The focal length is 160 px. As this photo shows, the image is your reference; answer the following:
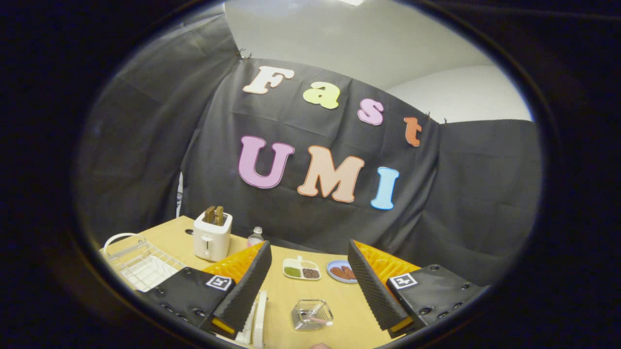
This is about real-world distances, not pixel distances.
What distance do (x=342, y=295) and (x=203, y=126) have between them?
1364 millimetres

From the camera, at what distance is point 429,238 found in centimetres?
86.5

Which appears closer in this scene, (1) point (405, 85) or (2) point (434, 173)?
(2) point (434, 173)

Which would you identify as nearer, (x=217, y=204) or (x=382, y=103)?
(x=217, y=204)

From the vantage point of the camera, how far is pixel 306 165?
0.93 meters

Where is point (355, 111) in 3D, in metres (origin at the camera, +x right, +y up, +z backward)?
(0.304, 0.566, -1.007)

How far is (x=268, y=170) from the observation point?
2.960 ft

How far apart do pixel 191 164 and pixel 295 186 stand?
758mm

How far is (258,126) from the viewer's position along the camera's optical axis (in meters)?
0.91

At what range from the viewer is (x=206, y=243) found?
1.404ft

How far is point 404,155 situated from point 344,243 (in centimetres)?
83.7

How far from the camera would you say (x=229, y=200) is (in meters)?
0.87

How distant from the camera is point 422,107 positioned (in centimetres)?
147.8

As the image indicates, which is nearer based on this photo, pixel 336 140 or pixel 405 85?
pixel 336 140

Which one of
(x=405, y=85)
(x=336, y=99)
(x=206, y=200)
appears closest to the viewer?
(x=206, y=200)

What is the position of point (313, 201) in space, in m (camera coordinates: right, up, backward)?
(-0.001, -0.141, -0.921)

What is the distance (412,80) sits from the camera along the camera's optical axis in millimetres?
1736

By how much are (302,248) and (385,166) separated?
2.703ft

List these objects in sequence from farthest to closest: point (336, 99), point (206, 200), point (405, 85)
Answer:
point (405, 85)
point (336, 99)
point (206, 200)

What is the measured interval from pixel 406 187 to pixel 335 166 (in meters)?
0.56

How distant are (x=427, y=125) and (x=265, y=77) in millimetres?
1458

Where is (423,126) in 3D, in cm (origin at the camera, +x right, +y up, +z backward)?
(98.9, 56.3, -109.5)

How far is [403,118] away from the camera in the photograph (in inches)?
41.88
